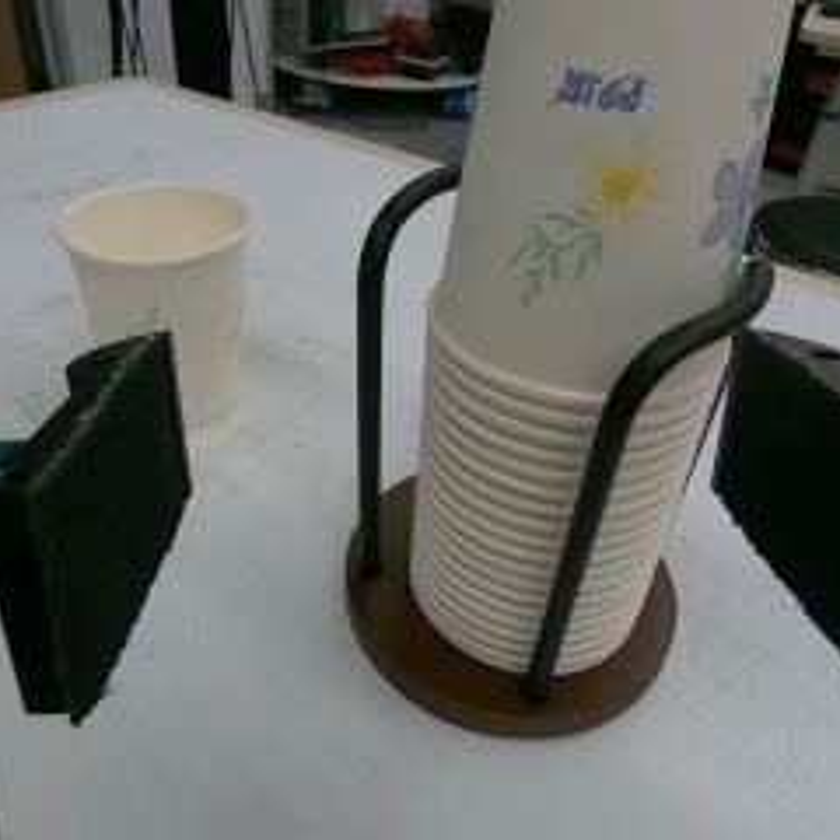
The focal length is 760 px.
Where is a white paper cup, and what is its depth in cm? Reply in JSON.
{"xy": [152, 236], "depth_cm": 31.7}
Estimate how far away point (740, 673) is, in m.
0.234
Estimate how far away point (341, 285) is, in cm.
42.2
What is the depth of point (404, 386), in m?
0.347
